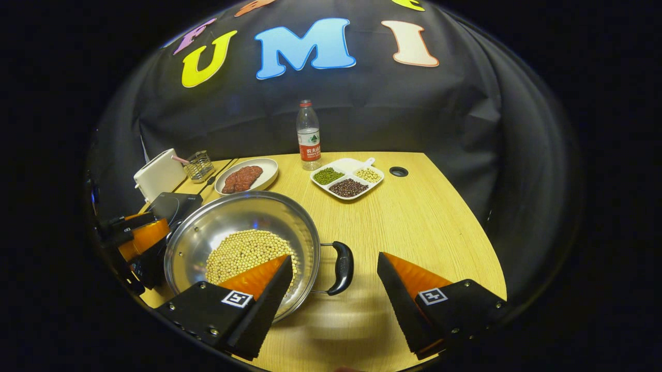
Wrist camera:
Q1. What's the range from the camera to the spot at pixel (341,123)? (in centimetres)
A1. 50.5

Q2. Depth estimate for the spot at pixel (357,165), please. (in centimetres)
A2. 44.6

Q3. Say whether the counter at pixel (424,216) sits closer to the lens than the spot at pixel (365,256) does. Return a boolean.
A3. false

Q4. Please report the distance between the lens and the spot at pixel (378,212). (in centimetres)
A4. 31.6

